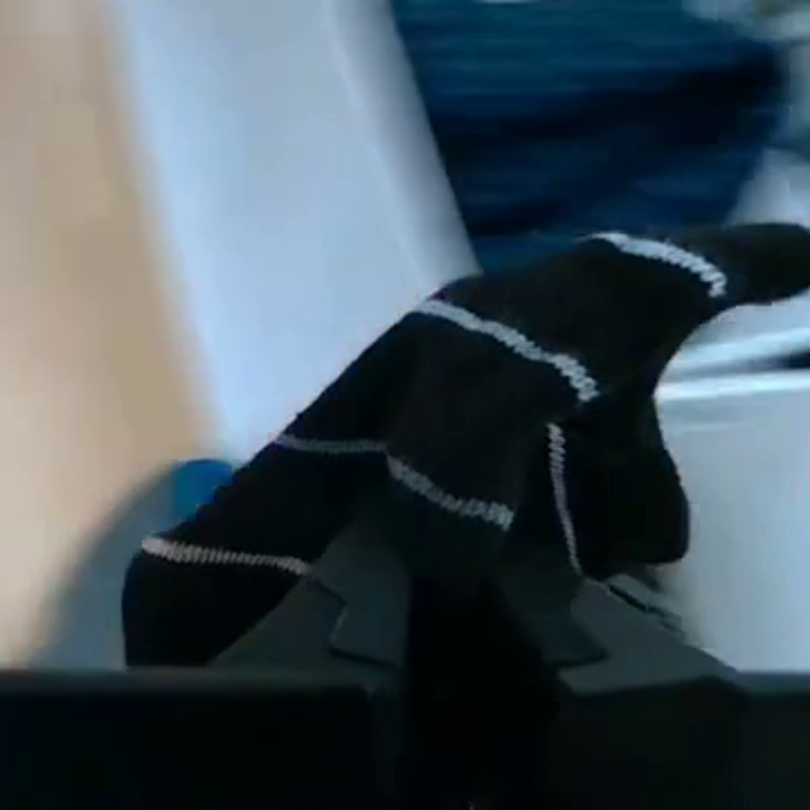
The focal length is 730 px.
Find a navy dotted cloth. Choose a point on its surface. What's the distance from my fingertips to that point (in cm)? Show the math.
Where the fingertips would meet: at (429, 530), depth ≈ 10.9 cm
Navy dotted cloth: at (606, 100), depth ≈ 25.3 cm
Ahead = object depth − fingertip depth = 25.3 − 10.9 = 14.4 cm
Right of the fingertips ≈ 7.6 cm
Down from the fingertips ≈ -12.6 cm
Straight-line distance = √(ahead² + right² + down²) = √(14.4² + 7.6² + (-12.6)²) = 20.6 cm
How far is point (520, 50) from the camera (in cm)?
26.1
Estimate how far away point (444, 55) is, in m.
0.27
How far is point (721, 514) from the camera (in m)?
0.41
